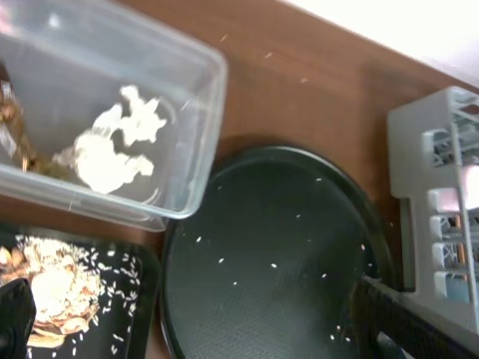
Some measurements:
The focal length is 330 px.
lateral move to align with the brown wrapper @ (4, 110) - Left 0.191 metres
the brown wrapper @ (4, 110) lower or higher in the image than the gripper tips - Higher
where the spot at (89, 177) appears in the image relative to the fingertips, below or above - Above
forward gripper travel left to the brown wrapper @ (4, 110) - 0.250 metres
